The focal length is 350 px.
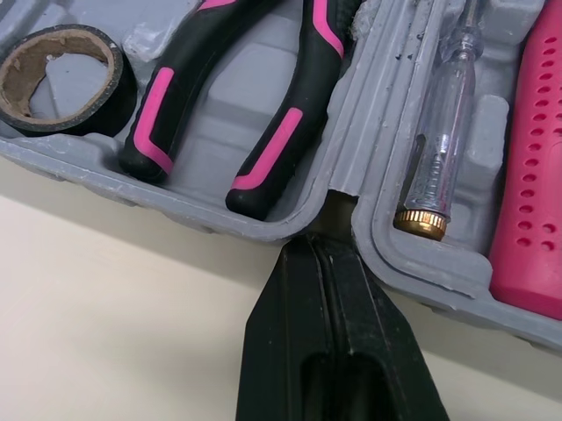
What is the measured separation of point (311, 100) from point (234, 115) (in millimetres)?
26

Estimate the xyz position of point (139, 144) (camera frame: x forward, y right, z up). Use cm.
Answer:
(9.2, -3.8, 1.8)

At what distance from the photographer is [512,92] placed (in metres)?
0.106

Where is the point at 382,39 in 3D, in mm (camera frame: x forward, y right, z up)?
(101, 30, 51)

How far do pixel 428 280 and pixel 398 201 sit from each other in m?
0.020

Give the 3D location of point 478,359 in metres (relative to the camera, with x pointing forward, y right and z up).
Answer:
(0.091, 0.052, -0.040)

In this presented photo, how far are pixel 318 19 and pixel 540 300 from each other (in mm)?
95

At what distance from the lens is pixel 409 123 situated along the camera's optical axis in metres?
0.091

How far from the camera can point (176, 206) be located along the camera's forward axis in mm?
87

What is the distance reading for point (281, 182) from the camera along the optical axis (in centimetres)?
9.1

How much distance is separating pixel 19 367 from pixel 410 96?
0.134 metres

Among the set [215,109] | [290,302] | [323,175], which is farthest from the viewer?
[215,109]

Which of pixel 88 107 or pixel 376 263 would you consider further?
pixel 88 107

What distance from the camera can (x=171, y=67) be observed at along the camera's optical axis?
100mm

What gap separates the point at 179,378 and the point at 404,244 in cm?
7.1

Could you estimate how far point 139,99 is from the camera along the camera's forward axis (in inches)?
4.49

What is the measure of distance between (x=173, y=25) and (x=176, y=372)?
106 mm

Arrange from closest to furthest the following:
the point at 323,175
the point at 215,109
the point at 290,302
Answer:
the point at 290,302
the point at 323,175
the point at 215,109

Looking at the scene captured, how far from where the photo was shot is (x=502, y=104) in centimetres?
10.1

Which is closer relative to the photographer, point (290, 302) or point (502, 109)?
point (290, 302)

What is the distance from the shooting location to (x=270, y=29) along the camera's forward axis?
4.63 inches

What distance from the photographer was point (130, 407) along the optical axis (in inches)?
3.69

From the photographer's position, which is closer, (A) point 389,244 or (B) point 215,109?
(A) point 389,244
